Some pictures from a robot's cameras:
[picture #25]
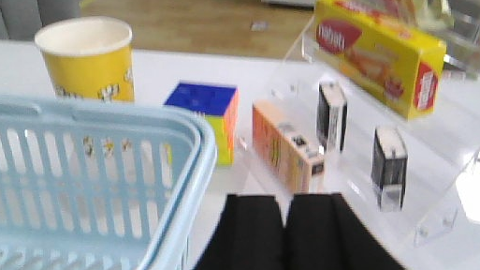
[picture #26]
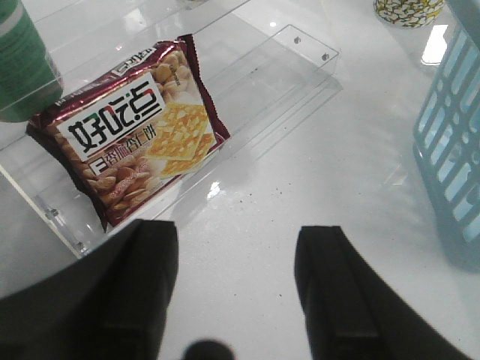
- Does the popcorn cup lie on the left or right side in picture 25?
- left
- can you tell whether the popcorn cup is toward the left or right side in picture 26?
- right
